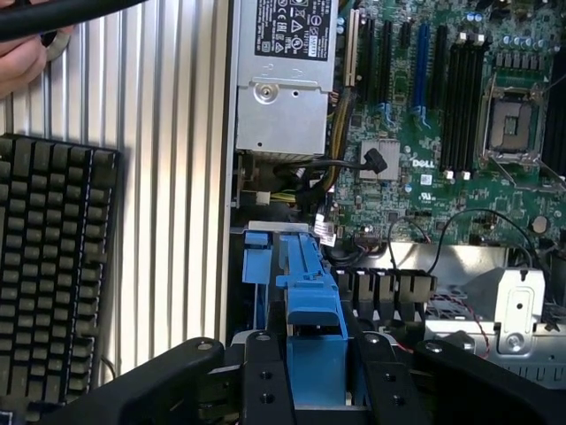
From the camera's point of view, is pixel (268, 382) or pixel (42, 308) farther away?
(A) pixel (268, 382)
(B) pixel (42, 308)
B

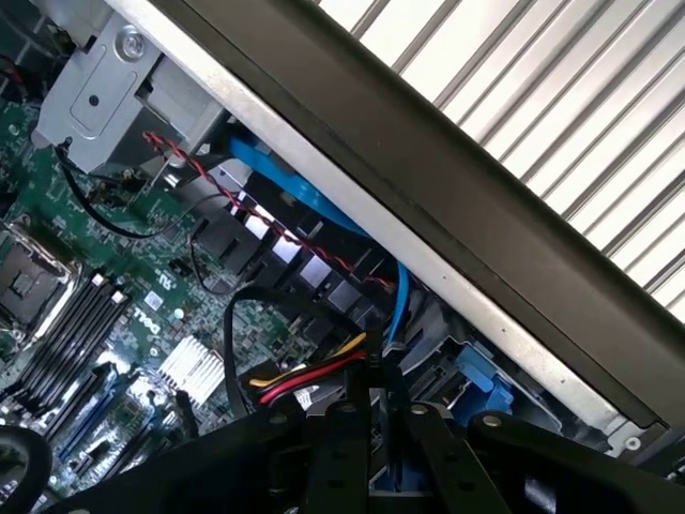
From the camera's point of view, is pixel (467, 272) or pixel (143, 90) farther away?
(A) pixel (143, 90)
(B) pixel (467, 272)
A

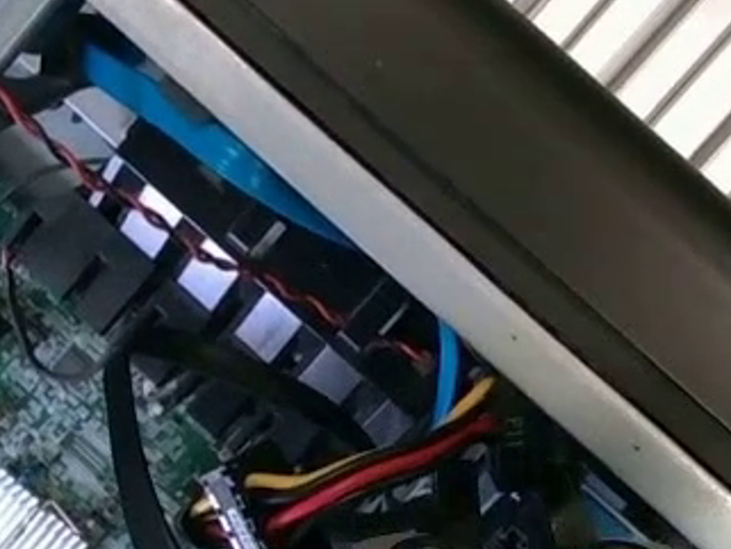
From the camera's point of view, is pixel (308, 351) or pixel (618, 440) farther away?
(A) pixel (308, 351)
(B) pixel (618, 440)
A

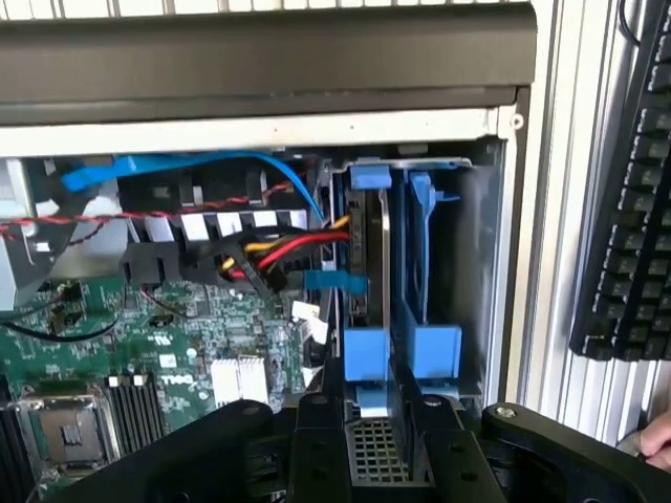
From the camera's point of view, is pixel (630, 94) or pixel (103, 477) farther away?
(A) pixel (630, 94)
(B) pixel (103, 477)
A

